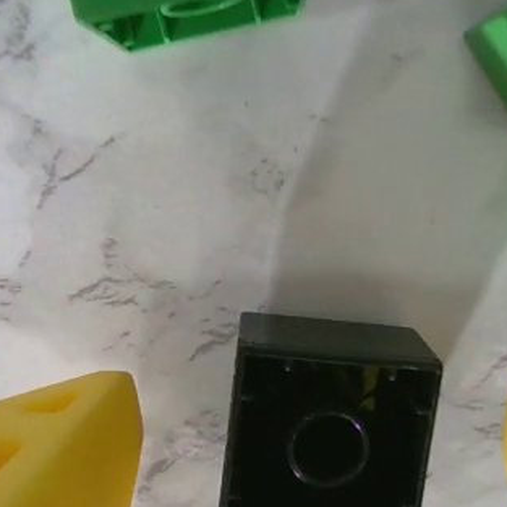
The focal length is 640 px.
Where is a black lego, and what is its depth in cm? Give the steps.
Position in the image: (328, 431)
Endpoints: (228, 424), (429, 446)
Size in pixels = sqrt((429 - 228)^2 + (446 - 424)^2) = 202 px
Real size: about 3.2 cm
Depth = focal length * real size / size in pixels = 640 * 3.2 / 202 = 10.1 cm
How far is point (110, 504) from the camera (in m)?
0.08
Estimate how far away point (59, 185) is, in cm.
11.1
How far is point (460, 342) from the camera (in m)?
0.12
